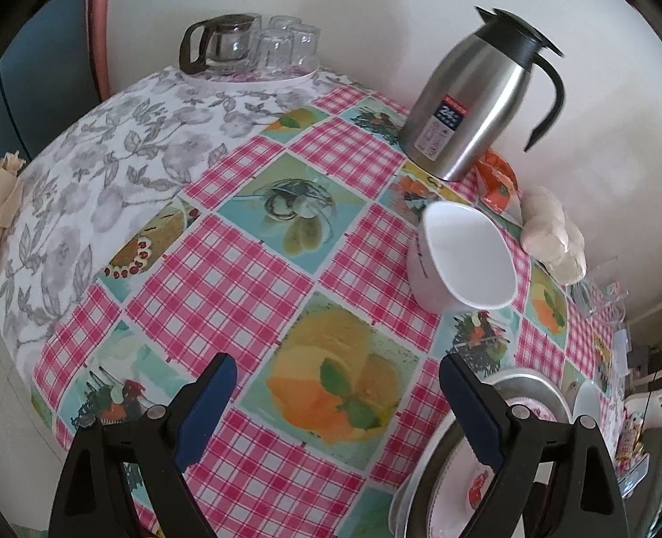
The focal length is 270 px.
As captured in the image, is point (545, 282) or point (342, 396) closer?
point (342, 396)

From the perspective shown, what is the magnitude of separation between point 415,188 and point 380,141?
9.8cm

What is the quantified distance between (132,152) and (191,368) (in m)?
0.278

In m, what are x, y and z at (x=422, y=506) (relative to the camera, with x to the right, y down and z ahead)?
(0.062, 0.161, 0.123)

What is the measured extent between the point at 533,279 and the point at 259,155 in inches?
16.30

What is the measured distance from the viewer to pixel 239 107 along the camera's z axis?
330mm

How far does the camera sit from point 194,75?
33.7cm

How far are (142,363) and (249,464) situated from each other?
0.115 metres

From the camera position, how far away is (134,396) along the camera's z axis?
0.151 m

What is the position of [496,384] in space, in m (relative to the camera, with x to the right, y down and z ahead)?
(0.134, 0.092, 0.175)

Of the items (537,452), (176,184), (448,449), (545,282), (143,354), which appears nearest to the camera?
(537,452)

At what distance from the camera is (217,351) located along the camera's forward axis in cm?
19.1

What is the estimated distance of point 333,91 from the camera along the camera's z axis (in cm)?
40.6

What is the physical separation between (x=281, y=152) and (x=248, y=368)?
241 mm

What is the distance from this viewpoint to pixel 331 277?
24.4cm

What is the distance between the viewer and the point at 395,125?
1.324 feet

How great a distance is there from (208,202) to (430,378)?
0.899ft

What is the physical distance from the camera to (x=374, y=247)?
27.3 centimetres

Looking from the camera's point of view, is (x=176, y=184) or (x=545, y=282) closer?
(x=176, y=184)

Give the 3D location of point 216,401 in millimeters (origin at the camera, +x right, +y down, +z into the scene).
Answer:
(-43, 49, 86)

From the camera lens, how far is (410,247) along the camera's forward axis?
0.845 feet

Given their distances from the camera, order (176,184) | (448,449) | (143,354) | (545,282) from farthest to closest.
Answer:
(545,282)
(176,184)
(143,354)
(448,449)

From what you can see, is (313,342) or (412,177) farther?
(412,177)
